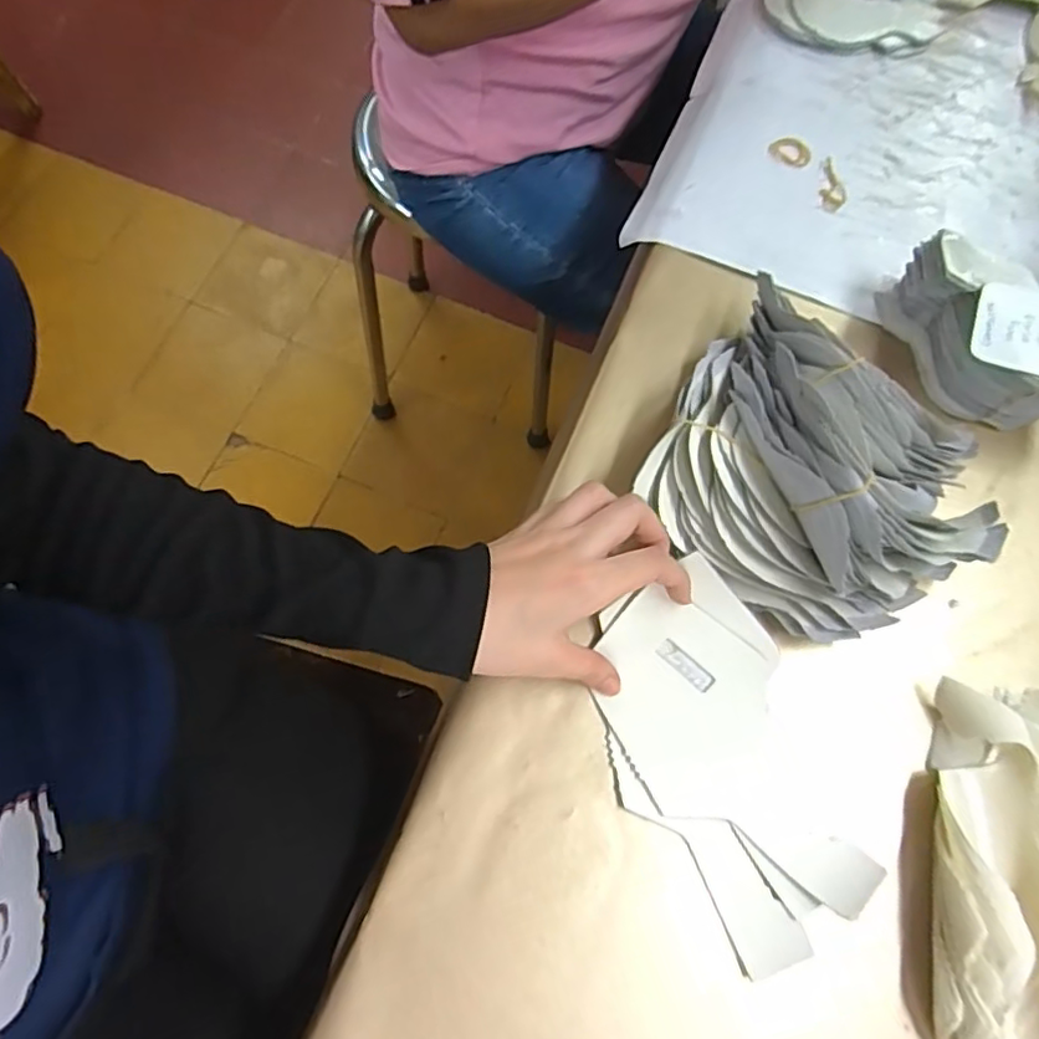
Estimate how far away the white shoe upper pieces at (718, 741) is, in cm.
36.5
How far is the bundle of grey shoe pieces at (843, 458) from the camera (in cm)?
38.8
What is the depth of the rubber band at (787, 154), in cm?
52.0
